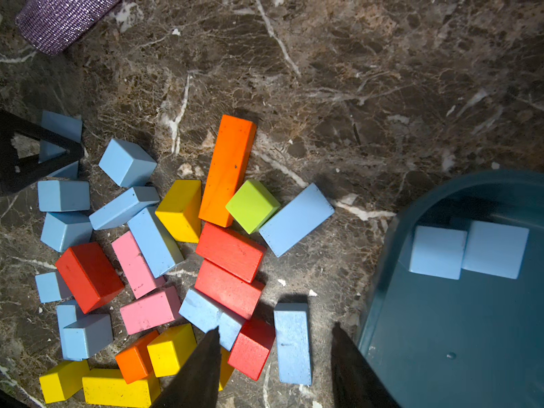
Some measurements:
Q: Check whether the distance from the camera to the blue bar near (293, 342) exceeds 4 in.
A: Yes.
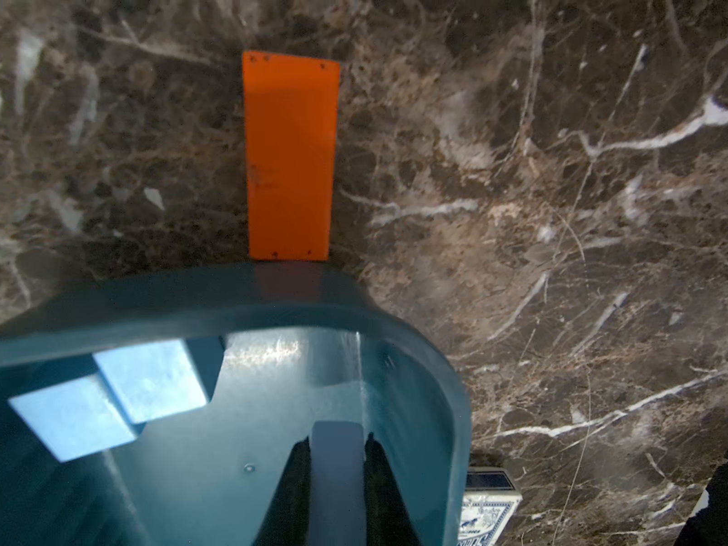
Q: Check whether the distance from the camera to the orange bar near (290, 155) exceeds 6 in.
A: No.
